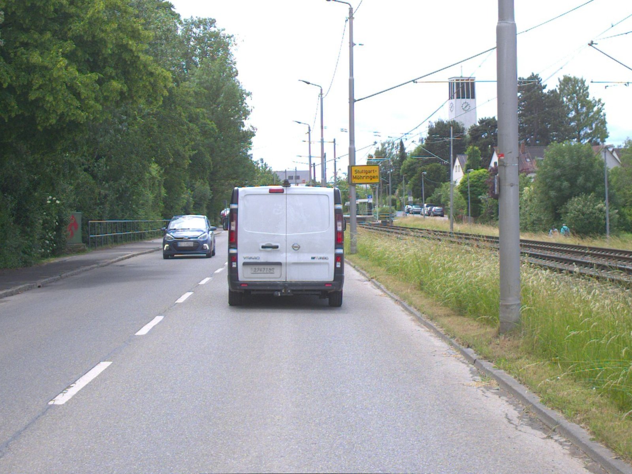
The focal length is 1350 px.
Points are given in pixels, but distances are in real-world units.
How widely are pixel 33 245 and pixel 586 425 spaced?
3183 cm

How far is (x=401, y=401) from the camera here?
36.8 ft

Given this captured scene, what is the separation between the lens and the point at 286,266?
67.2 feet

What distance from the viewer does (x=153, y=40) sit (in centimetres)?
3424

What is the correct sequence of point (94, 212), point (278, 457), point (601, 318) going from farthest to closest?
point (94, 212)
point (601, 318)
point (278, 457)

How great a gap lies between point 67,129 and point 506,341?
2161 cm

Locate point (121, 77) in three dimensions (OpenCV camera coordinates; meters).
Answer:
(-4.78, -3.89, 33.11)

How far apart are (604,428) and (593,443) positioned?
0.89ft

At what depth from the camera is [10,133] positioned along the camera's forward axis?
33677 millimetres

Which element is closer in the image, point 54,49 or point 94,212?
point 54,49

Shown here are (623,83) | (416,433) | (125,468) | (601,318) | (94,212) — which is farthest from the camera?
(94,212)

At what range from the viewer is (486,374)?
1338 centimetres

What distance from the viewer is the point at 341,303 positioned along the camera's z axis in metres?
21.2

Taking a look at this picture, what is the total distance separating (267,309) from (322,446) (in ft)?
40.7

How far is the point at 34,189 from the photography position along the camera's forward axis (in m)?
41.1

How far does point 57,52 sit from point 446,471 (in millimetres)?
24555

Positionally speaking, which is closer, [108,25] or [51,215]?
[108,25]

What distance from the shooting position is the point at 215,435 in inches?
372

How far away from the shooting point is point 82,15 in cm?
3258

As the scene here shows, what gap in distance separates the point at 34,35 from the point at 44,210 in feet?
36.5

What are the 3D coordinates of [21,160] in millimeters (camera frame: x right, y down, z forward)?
(-7994, -2046, 36616)

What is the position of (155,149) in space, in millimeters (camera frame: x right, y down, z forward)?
(-7302, -3973, 61652)

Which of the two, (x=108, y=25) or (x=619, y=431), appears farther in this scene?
(x=108, y=25)
